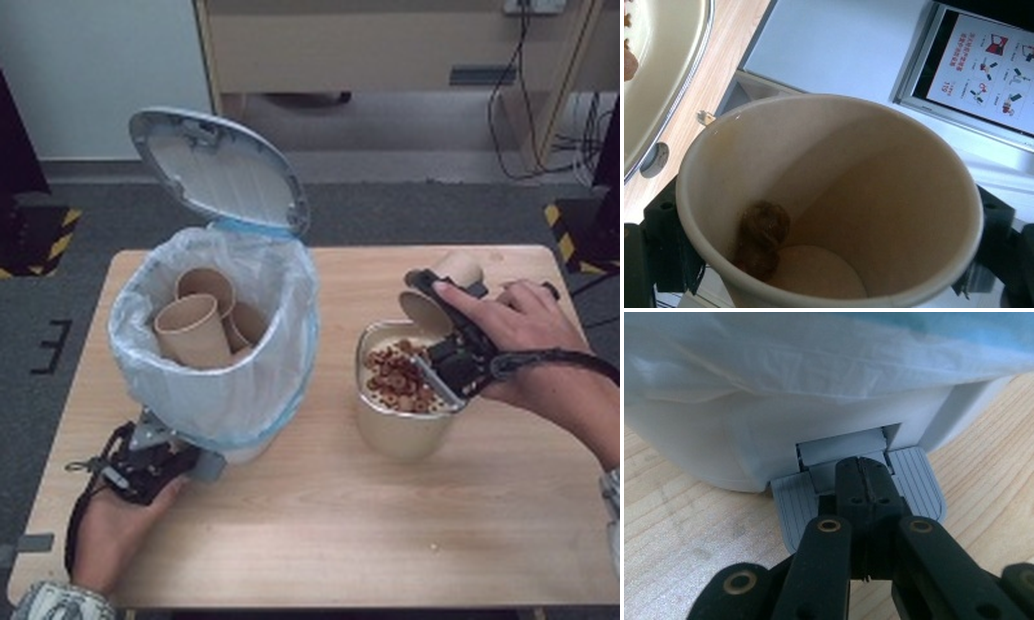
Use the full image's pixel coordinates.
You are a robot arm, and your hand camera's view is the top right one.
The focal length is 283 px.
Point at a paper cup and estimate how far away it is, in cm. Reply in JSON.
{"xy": [826, 202], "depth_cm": 13.6}
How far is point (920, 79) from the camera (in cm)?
137.9
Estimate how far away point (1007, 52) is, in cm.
131.7
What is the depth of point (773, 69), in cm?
153.9
